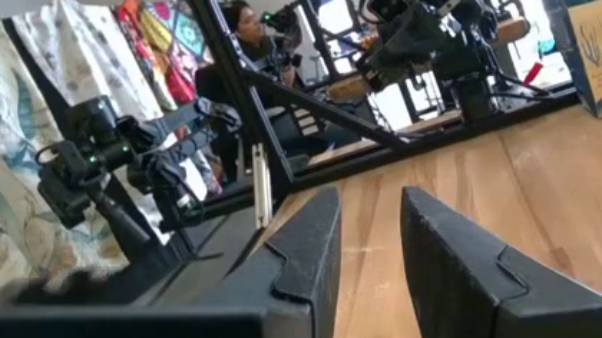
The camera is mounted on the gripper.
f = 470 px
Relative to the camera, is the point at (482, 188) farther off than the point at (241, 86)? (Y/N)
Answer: N
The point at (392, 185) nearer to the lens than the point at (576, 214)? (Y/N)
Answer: N
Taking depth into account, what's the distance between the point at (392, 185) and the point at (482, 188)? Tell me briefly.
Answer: About 15.1 centimetres.
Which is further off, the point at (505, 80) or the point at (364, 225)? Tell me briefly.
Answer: My answer is the point at (505, 80).
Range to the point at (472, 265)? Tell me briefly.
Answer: Estimated at 6.9 centimetres.
